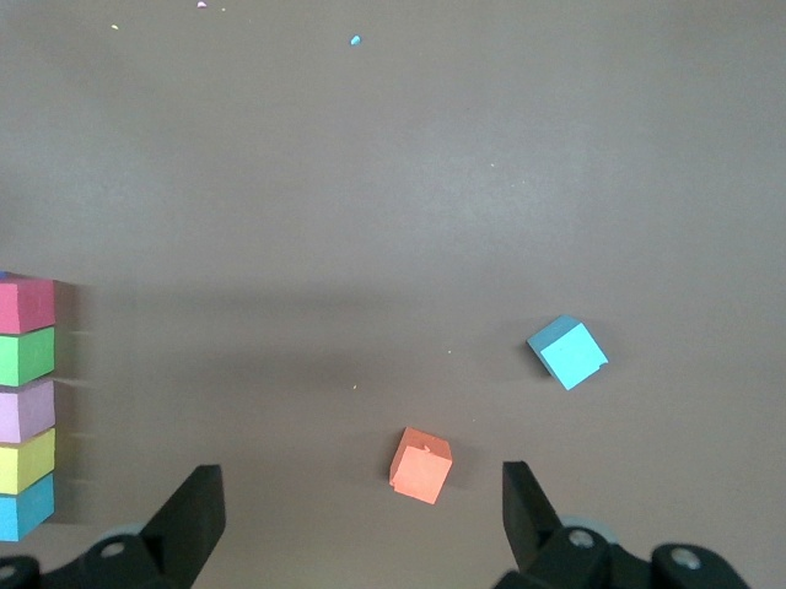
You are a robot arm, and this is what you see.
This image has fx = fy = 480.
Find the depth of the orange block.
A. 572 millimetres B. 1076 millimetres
A. 572 millimetres
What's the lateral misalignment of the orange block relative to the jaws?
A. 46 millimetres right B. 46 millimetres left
A. 46 millimetres right
